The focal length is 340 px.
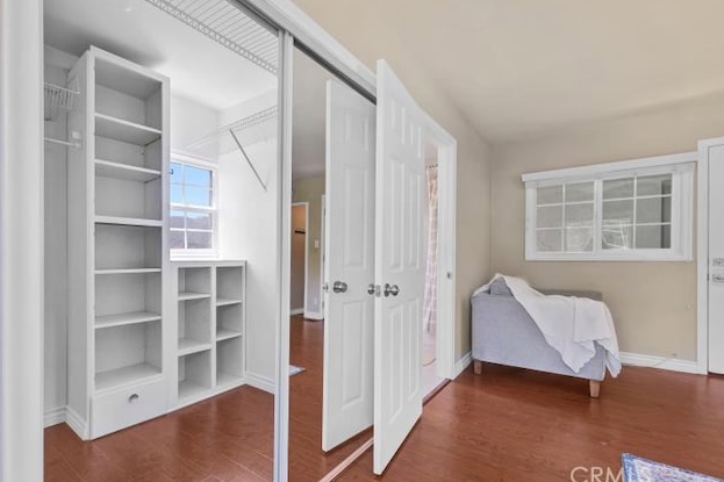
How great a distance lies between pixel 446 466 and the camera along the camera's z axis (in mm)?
1779

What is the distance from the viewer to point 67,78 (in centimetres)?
101

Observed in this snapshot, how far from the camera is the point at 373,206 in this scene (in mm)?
2041

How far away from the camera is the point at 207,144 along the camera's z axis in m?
1.42

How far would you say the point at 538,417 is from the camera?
233 cm

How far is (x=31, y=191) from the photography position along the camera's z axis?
73 cm

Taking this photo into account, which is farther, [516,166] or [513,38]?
[516,166]

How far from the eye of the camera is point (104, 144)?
115 cm

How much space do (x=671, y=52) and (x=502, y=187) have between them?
1930 millimetres

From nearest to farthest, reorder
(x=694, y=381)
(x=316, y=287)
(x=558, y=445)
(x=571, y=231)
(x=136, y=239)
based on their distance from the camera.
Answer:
(x=136, y=239), (x=316, y=287), (x=558, y=445), (x=694, y=381), (x=571, y=231)

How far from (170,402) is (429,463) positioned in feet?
4.28

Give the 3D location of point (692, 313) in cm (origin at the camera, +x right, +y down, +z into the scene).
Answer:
(305, 66, 320)

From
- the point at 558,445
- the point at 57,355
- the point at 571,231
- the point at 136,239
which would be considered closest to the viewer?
the point at 57,355

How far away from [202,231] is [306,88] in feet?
2.57

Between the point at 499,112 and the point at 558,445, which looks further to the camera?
the point at 499,112

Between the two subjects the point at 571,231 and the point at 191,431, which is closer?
the point at 191,431

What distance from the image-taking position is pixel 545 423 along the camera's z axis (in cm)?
225

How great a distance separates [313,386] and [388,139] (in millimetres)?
1258

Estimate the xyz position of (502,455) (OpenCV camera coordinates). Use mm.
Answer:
(765, 1169, 1876)

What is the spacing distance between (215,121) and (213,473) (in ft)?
4.66

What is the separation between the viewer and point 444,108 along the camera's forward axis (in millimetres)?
2920

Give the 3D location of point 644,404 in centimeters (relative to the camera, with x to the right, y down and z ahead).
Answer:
(206, 119, 252)

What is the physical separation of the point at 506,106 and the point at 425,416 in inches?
107
